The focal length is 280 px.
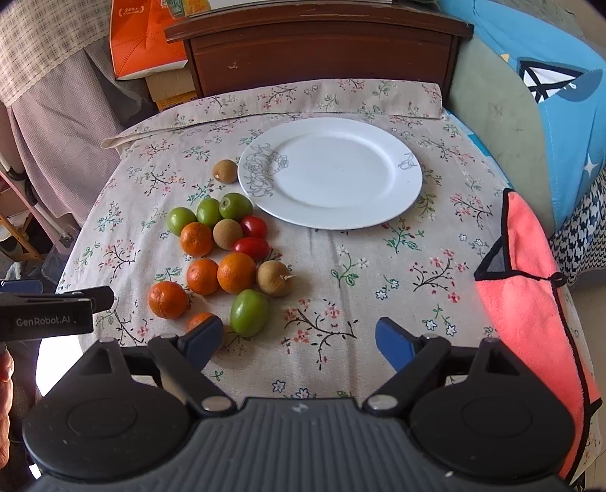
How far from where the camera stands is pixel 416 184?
276mm

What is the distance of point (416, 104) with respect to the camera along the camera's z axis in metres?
0.390

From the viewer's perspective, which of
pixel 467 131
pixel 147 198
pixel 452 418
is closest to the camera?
pixel 452 418

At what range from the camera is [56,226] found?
603mm

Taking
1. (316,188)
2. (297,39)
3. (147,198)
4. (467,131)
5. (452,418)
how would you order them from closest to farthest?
1. (452,418)
2. (316,188)
3. (147,198)
4. (297,39)
5. (467,131)

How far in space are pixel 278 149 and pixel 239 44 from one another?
0.208m

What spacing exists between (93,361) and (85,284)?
250 mm

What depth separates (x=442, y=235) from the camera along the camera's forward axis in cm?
25.5

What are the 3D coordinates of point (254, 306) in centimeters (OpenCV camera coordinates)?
(-3.2, 3.7, 19.7)

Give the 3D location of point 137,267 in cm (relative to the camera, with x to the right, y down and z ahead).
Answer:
(-16.2, 1.3, 25.1)

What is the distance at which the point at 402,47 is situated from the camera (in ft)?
1.141

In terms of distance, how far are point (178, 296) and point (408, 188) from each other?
0.244 meters

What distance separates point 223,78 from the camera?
1.277 feet

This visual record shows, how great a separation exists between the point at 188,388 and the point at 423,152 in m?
0.380

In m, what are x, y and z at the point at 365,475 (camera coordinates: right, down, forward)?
(0.011, 0.038, 0.037)

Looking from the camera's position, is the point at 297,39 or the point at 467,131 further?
the point at 467,131

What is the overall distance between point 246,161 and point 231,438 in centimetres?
30.2

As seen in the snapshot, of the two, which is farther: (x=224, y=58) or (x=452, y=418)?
(x=224, y=58)

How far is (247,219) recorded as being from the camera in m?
0.255

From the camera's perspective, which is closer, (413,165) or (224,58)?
(413,165)

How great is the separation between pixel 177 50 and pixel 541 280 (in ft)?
2.130

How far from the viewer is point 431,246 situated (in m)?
0.248

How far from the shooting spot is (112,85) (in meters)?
0.422
